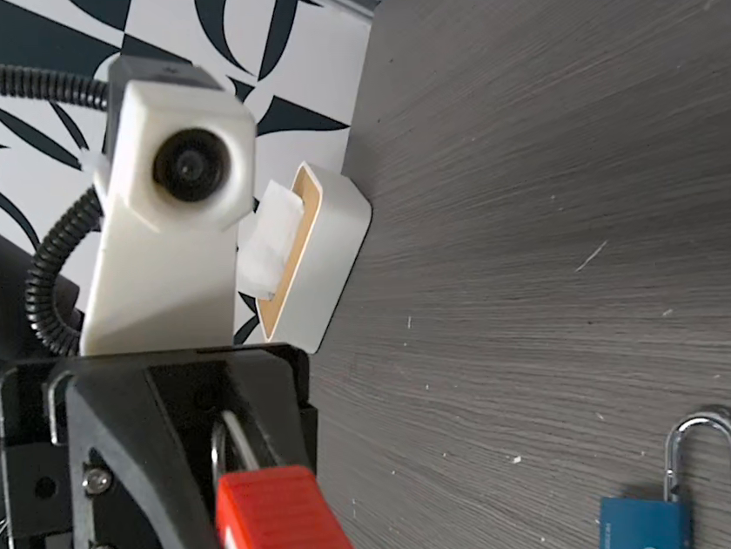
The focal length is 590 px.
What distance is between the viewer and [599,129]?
14.92 inches

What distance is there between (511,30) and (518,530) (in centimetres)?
34.8

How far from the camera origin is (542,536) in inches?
12.60

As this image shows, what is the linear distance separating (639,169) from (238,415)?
269 mm

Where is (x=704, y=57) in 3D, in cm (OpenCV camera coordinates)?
(16.2, -9.5, 32.8)

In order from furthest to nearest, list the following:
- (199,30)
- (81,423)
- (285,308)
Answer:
(199,30) → (285,308) → (81,423)

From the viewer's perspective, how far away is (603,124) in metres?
0.377

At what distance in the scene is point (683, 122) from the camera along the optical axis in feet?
1.074

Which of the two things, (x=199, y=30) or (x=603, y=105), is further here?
(x=199, y=30)

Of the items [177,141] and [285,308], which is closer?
[177,141]

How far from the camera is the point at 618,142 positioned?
36.2cm

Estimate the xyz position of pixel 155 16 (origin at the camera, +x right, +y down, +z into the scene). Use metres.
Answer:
(-0.263, -0.290, 0.740)

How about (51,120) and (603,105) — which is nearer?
(603,105)

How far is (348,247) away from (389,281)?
0.090m

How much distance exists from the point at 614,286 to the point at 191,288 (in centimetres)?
24.1

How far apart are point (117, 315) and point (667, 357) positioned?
9.74 inches

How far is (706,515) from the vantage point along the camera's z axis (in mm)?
252

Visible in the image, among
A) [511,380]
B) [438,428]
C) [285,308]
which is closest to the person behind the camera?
[511,380]

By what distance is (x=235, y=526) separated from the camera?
10.1cm

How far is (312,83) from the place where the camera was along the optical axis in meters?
0.828

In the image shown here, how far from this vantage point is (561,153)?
1.317 ft

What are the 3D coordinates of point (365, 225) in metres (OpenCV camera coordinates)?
(-0.005, -0.044, 0.636)

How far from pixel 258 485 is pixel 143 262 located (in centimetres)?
8.3
